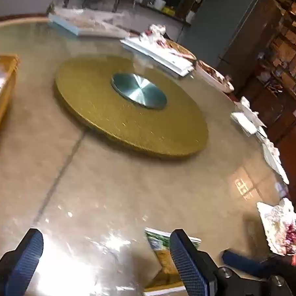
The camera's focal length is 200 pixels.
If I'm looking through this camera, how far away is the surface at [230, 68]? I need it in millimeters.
About 1587 mm

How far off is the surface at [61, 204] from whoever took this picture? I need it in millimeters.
About 192 mm

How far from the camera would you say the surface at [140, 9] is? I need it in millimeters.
About 1438 mm

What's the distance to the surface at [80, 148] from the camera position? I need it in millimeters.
About 256 mm

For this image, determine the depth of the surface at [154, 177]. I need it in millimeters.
About 283 mm

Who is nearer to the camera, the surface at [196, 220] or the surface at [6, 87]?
The surface at [6, 87]

